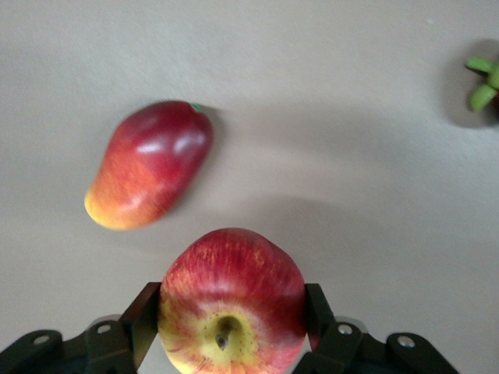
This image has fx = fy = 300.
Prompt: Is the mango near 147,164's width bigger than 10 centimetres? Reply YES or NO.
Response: NO

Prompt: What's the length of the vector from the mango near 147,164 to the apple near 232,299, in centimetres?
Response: 12.2 centimetres

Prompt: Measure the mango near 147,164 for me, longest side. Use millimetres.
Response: 115 millimetres

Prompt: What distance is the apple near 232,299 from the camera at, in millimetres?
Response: 127 millimetres

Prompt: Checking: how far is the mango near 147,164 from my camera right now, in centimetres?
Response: 20.8 centimetres

